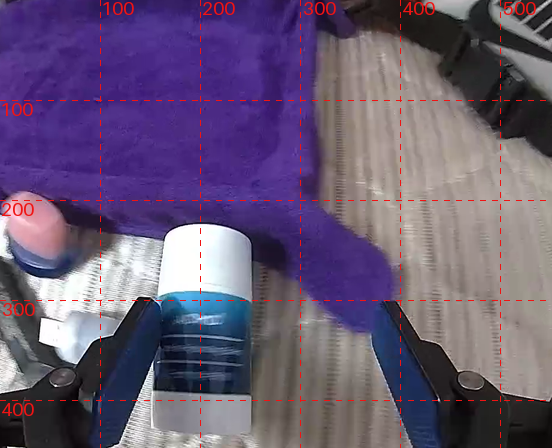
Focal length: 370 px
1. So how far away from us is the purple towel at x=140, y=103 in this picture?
about 21.0 centimetres
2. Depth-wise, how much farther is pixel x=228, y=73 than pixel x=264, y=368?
about 8.1 centimetres
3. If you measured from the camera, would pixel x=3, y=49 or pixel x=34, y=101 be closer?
pixel x=34, y=101
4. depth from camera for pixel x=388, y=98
about 22.4 centimetres
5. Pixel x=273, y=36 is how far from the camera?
about 24.0 centimetres
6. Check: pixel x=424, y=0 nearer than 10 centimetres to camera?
no
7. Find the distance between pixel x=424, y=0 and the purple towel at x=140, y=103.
about 25.0 centimetres
